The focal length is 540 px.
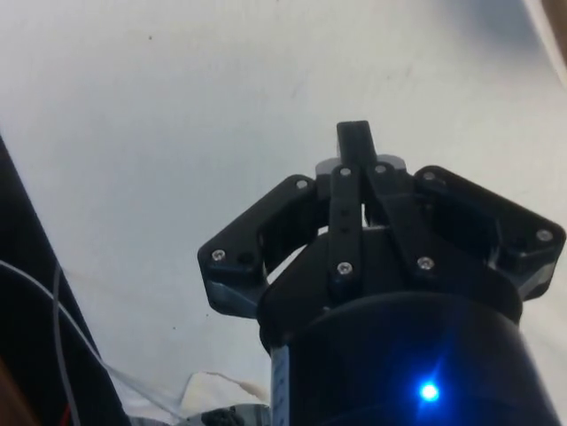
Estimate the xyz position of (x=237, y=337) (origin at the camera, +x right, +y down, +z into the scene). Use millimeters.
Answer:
(-66, 159, 747)

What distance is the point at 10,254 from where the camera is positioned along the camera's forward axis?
0.768m

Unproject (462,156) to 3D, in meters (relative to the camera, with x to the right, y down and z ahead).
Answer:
(0.173, -0.064, 0.527)

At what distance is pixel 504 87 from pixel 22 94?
0.449 meters

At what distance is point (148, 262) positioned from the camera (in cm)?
66.5

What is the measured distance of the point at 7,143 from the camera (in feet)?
1.848

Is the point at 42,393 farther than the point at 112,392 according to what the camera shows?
Yes

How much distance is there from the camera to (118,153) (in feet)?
1.838

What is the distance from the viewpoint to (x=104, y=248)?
656 mm

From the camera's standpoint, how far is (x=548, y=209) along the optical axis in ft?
1.838

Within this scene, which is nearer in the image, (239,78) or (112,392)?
(239,78)

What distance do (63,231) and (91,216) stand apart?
4.7cm

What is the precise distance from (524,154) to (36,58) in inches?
18.31

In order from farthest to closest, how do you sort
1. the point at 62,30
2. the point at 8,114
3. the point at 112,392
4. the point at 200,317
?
1. the point at 112,392
2. the point at 200,317
3. the point at 8,114
4. the point at 62,30

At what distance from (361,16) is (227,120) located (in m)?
0.158

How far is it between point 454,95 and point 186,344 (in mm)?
499

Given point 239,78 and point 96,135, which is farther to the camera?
point 96,135

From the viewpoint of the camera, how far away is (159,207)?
604mm

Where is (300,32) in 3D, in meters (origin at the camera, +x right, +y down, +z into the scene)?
(0.013, -0.162, 0.461)

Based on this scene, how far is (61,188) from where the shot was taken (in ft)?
1.963

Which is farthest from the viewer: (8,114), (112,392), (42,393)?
(42,393)

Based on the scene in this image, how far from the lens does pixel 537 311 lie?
0.660 metres

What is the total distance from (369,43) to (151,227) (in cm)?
32.2
